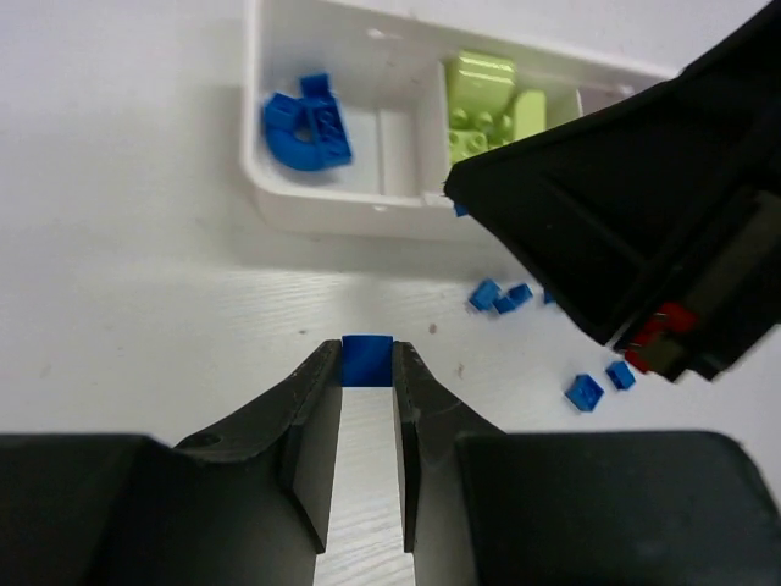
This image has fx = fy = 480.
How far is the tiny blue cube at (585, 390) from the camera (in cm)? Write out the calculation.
Real span ≈ 1.9 cm
Edge pixels: (576, 406), (593, 379)
Apparent span = √((593 - 576)² + (406 - 379)²) = 32 px
Distance = focal length · real span / apparent span = 480 · 1.9 / 32 = 28.5 cm
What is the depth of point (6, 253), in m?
0.20
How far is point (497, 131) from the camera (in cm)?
26.6
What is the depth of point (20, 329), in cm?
19.9
